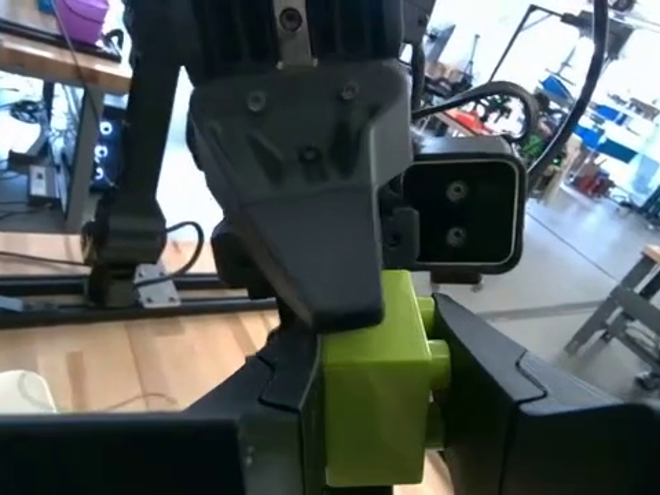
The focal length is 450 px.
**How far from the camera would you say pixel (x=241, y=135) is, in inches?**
4.5

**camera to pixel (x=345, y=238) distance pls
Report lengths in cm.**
8.1

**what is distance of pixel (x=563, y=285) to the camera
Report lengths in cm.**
324.3

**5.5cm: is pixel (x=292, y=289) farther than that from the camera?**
Yep.

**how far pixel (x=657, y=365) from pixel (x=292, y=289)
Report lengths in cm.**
288.3

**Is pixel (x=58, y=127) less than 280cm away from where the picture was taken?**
Yep.

